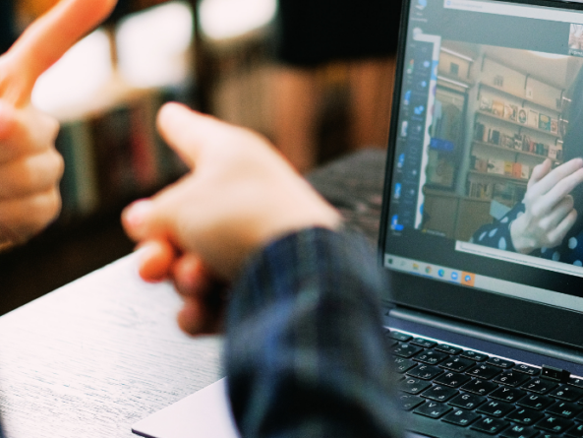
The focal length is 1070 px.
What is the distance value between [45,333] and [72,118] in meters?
1.85

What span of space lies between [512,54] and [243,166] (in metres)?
0.40

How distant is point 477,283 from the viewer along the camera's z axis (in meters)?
0.96

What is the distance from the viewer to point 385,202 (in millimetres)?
1011

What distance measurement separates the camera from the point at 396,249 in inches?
39.9

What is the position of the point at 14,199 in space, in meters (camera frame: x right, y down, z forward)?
(-0.20, -0.01, 0.80)

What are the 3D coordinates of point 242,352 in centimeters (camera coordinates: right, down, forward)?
(-2, 7, 56)

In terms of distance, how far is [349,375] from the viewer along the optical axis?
53cm

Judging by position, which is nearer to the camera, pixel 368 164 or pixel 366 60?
pixel 368 164

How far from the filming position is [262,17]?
3.49 m

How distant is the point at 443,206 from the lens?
0.97 meters

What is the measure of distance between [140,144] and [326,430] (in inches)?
103

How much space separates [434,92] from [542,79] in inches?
4.1

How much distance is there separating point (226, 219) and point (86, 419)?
374 mm

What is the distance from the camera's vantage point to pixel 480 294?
3.15 ft

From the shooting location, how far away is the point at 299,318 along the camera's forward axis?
551 mm

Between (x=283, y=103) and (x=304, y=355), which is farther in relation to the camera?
(x=283, y=103)

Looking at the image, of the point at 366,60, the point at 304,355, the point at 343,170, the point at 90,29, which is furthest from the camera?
the point at 366,60

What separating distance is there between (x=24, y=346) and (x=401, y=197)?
0.38 metres

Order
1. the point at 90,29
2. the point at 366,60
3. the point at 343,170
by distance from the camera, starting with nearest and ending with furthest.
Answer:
the point at 90,29, the point at 343,170, the point at 366,60

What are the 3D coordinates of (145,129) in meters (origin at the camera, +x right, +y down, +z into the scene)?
(-0.41, -0.26, 3.08)

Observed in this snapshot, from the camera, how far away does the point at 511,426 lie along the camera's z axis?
82 centimetres

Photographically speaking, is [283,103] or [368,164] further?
[283,103]
